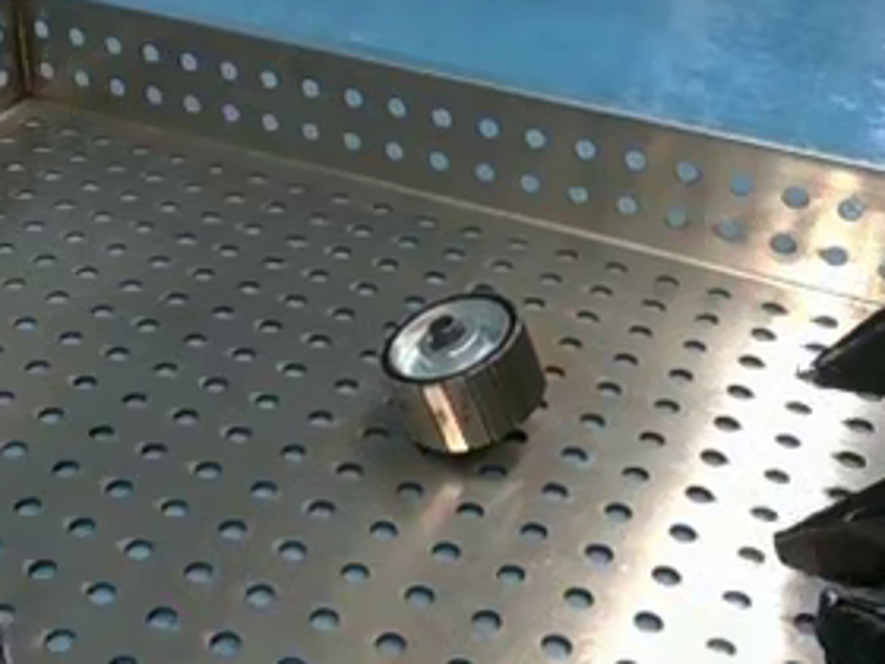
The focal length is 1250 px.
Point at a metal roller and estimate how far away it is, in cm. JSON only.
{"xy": [466, 374], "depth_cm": 29.2}
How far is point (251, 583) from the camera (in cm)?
26.9
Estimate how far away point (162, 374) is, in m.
0.325
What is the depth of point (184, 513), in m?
0.285
